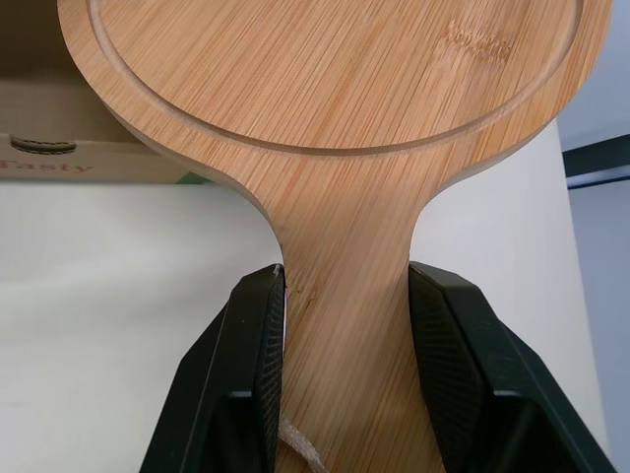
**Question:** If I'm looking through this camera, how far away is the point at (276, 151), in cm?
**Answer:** Roughly 10.8 centimeters from the viewpoint.

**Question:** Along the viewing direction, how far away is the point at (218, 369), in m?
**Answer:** Approximately 0.061 meters.

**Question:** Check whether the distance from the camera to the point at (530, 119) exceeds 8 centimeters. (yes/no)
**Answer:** yes

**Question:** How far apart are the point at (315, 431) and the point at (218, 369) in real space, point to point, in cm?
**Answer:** They're about 3.3 centimeters apart.

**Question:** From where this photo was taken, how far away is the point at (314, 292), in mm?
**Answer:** Close to 93 millimeters.

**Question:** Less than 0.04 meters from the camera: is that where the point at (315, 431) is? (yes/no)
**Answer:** no

